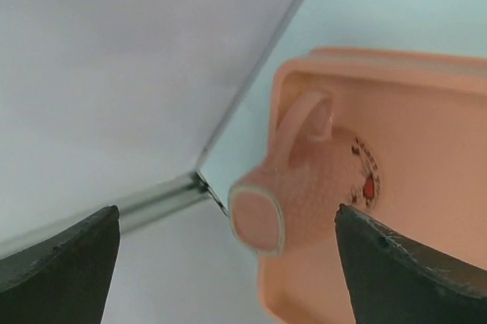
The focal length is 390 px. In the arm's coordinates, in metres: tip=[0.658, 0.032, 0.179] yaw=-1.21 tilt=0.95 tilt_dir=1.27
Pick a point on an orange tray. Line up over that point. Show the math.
Orange tray: at (454, 128)
Where the gripper would land: (398, 140)
Offset right in the picture ≈ 0.030 m
Offset up in the picture ≈ 0.013 m
Picture right, in the arm's axes = (cos(yaw), sin(yaw)) = (cos(-1.21), sin(-1.21)) = (0.353, -0.936)
Picture up, in the arm's axes = (-sin(yaw), cos(yaw)) = (0.936, 0.353)
Move = offset right · picture right + offset up · picture up = 0.030 · (0.353, -0.936) + 0.013 · (0.936, 0.353) = (0.023, -0.023) m
New position = tip + move = (0.658, 0.032) + (0.023, -0.023) = (0.681, 0.009) m
Length of the move = √(0.023² + (-0.023)²) = 0.033 m
Lined up to begin with (within 0.02 m)? 0.033 ≥ 0.02, so no
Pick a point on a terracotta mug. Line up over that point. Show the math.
Terracotta mug: at (316, 167)
Where the gripper would land: (398, 140)
Offset right in the picture ≈ -0.021 m
Offset up in the picture ≈ -0.010 m
Picture right, in the arm's axes = (cos(yaw), sin(yaw)) = (cos(-1.21), sin(-1.21)) = (0.353, -0.936)
Picture up, in the arm's axes = (-sin(yaw), cos(yaw)) = (0.936, 0.353)
Move = offset right · picture right + offset up · picture up = -0.021 · (0.353, -0.936) + (-0.010) · (0.936, 0.353) = (-0.017, 0.016) m
New position = tip + move = (0.658, 0.032) + (-0.017, 0.016) = (0.641, 0.048) m
Length of the move = √((-0.017)² + 0.016²) = 0.023 m
Lined up to begin with (within 0.02 m)? 0.023 ≥ 0.02, so no
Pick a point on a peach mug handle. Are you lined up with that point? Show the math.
Peach mug handle: at (276, 161)
Where the gripper would land: (398, 140)
Offset right in the picture ≈ -0.035 m
Offset up in the picture ≈ -0.005 m
Picture right, in the arm's axes = (cos(yaw), sin(yaw)) = (cos(-1.21), sin(-1.21)) = (0.353, -0.936)
Picture up, in the arm's axes = (-sin(yaw), cos(yaw)) = (0.936, 0.353)
Move = offset right · picture right + offset up · picture up = -0.035 · (0.353, -0.936) + (-0.005) · (0.936, 0.353) = (-0.017, 0.031) m
New position = tip + move = (0.658, 0.032) + (-0.017, 0.031) = (0.641, 0.063) m
Length of the move = √((-0.017)² + 0.031²) = 0.035 m
Lined up (within 0.02 m)? 0.035 ≥ 0.02, so no
